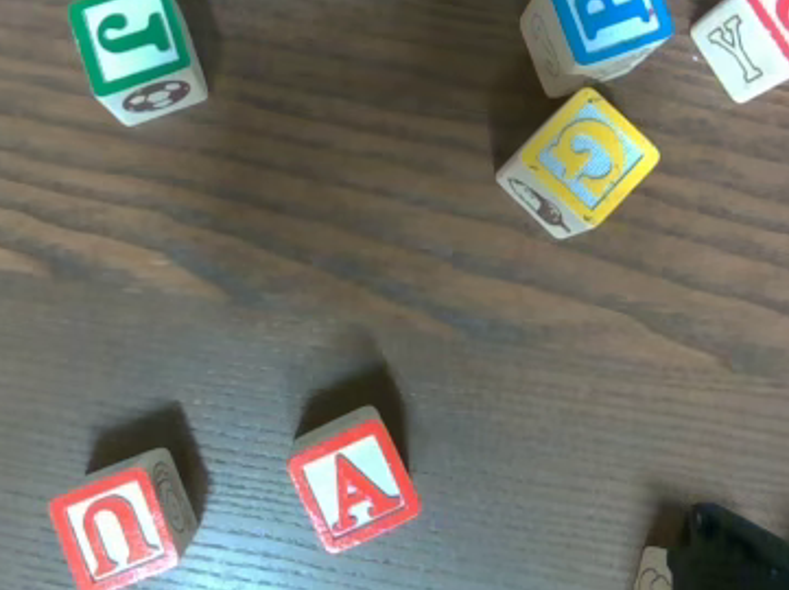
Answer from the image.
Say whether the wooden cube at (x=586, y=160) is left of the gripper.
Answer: no
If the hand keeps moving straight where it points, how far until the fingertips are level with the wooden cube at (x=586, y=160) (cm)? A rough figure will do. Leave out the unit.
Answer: 13
